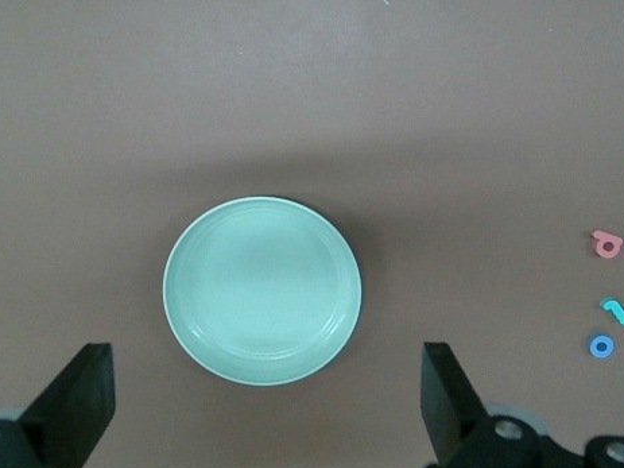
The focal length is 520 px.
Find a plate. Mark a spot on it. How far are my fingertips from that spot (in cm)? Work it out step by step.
Where the fingertips would meet: at (269, 354), depth ~ 16.4 cm
Plate: at (260, 278), depth ~ 54.1 cm
Forward = object depth - fingertip depth = 54.1 - 16.4 = 37.7 cm
Right of the fingertips ~ -3.2 cm
Down from the fingertips ~ 6.3 cm
Distance = sqrt(forward**2 + right**2 + down**2) = sqrt(37.7**2 + (-3.2)**2 + 6.3**2) = 38.4 cm
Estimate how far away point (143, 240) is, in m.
0.543
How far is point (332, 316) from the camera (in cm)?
53.9
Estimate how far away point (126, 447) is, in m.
0.574
